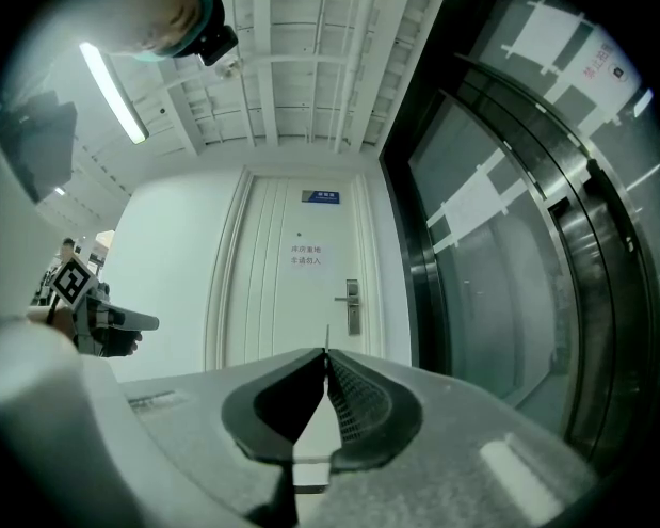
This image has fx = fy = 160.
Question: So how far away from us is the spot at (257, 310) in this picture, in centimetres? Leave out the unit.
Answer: 85.7

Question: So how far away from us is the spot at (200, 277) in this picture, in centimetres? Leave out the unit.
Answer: 82.1

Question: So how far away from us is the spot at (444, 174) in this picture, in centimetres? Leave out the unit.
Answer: 75.6

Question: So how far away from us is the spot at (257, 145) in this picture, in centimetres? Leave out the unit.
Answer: 129.9

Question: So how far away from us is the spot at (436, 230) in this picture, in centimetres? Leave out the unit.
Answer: 86.1

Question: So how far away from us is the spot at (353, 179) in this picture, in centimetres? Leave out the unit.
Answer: 124.6

